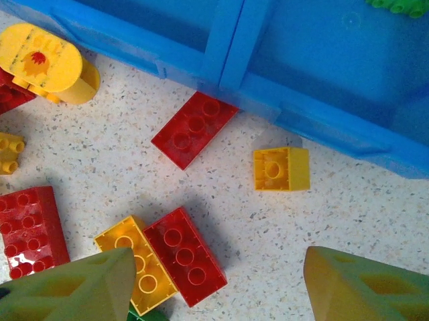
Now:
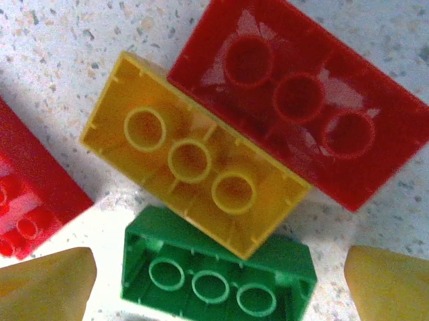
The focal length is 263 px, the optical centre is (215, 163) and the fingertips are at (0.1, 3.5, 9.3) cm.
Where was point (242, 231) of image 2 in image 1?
[144, 302]
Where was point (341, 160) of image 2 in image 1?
[193, 284]
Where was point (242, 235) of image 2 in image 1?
[143, 304]
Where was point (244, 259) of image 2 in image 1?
[140, 315]
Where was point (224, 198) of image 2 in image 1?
[143, 285]
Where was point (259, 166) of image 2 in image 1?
[162, 276]
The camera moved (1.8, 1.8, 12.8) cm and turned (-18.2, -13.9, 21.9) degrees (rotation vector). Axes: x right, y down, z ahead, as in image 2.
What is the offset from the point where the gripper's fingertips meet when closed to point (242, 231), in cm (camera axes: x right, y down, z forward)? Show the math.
Same point in image 1: (144, 302)
Lens distortion: small, but the parallax is too slight for a reliable depth
Depth ≈ 8.5 cm
Right of the camera = (x - centre x) · depth / focal length = (242 - 215) · 8.5 / 263 = 0.9 cm
Down from the camera = (y - centre y) · depth / focal length = (231 - 163) · 8.5 / 263 = 2.2 cm
Offset = (right, down, depth) - fingertips = (0.9, 2.2, 8.5) - (0.1, 3.5, 9.3) = (0.8, -1.3, -0.8) cm
Is that point where the fingertips would close? maybe
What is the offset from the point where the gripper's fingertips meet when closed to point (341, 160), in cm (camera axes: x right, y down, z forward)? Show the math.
Same point in image 1: (193, 284)
Lens distortion: small
Corrected for the turn = (193, 284) rotated by (18.2, 13.9, -21.9) degrees = (284, 184)
Parallax in x = 284 - 341 = -57 px
Pixels from centre = 284 - 215 = 69 px
Depth = (focal length · move right - pixels from centre · move ahead) / parallax = (263 · 1.8 - 69 · 12.8) / (-57) = (473.4 - 883.2) / (-57) = -409.8 / (-57) = 7.2 cm
Right of the camera = (x - centre x) · depth / focal length = (341 - 215) · 7.2 / 263 = 3.4 cm
Down from the camera = (y - centre y) · depth / focal length = (160 - 163) · 7.2 / 263 = -0.1 cm
Offset = (right, down, depth) - fingertips = (3.4, -0.1, 7.2) - (0.1, 3.5, 9.3) = (3.3, -3.6, -2.1) cm
Is that point where the fingertips would close? no
